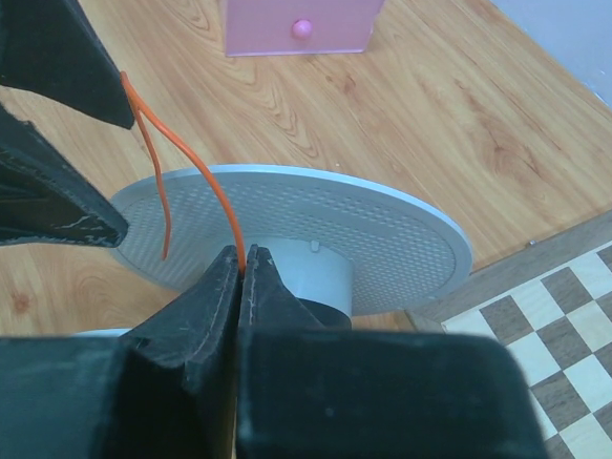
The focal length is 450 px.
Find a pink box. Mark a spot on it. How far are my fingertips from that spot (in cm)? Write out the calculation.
Where the fingertips would meet: pixel (239, 259), depth ≈ 14.9 cm
Pink box: pixel (300, 2), depth ≈ 41.1 cm
Ahead = object depth - fingertip depth = 41.1 - 14.9 = 26.2 cm
Right of the fingertips ≈ 4.5 cm
Down from the fingertips ≈ -20.3 cm
Straight-line distance = √(ahead² + right² + down²) = √(26.2² + 4.5² + (-20.3)²) = 33.4 cm
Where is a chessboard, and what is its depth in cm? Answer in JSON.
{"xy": [591, 304], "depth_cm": 34.2}
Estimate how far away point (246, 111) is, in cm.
42.6
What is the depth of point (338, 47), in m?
0.470
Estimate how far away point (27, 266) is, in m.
0.339
